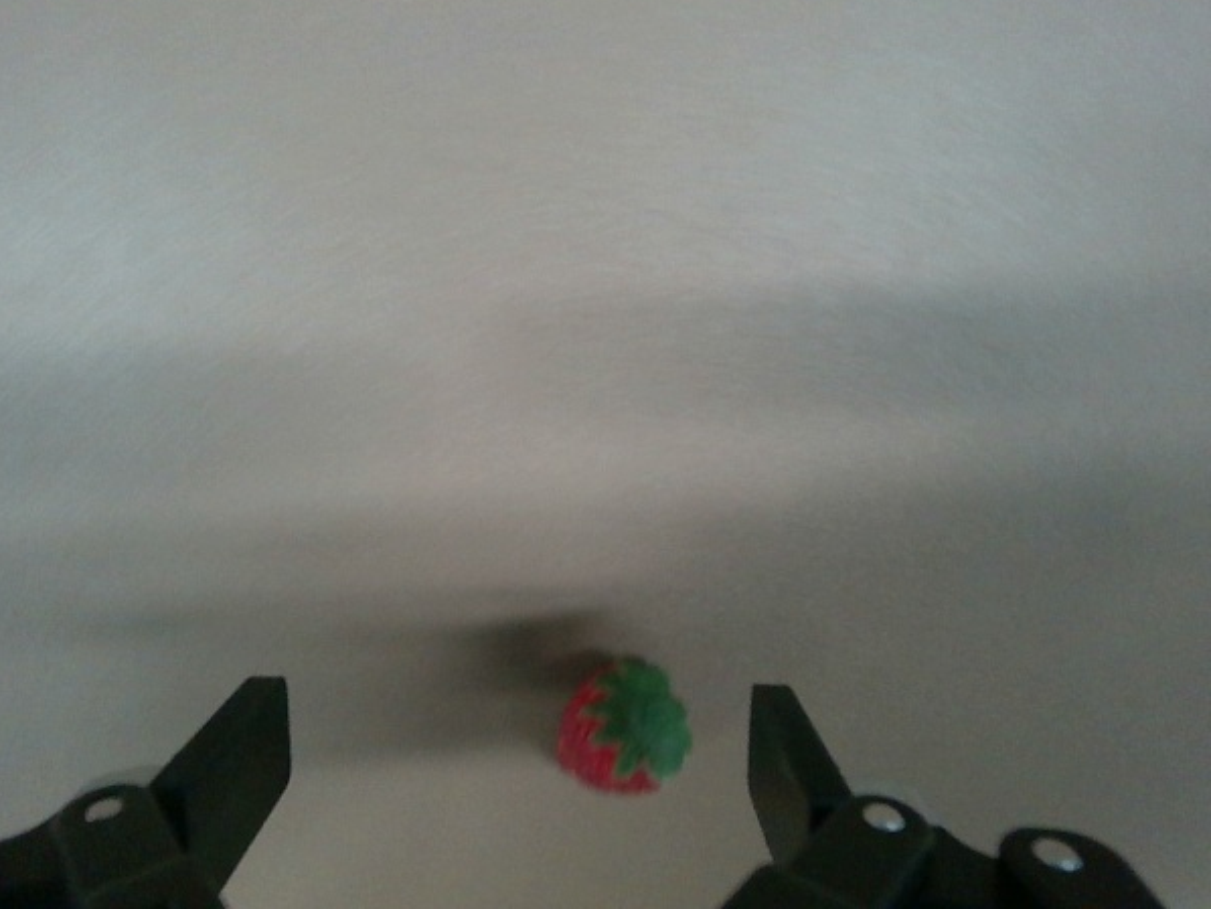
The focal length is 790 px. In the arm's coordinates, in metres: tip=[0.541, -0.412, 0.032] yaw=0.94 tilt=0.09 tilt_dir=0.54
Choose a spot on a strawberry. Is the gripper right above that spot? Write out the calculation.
Strawberry: at (624, 735)
Going straight down, the gripper lands at: (517, 659)
Gap right in the image ≈ 0.024 m
Gap up in the image ≈ -0.010 m
Image right, in the arm's axes = (cos(yaw), sin(yaw)) = (cos(0.94), sin(0.94)) = (0.590, 0.808)
Image up, in the arm's axes = (-sin(yaw), cos(yaw)) = (-0.808, 0.590)
Move = gap right * image right + gap up * image up = 0.024 * (0.590, 0.808) + (-0.010) * (-0.808, 0.590) = (0.022, 0.013) m
Goal = tip + move = (0.541, -0.412) + (0.022, 0.013) = (0.563, -0.399) m
Length of the move = sqrt(0.022^2 + 0.013^2) = 0.026 m
Lined up (within 0.02 m)? 0.026 >= 0.02, so no
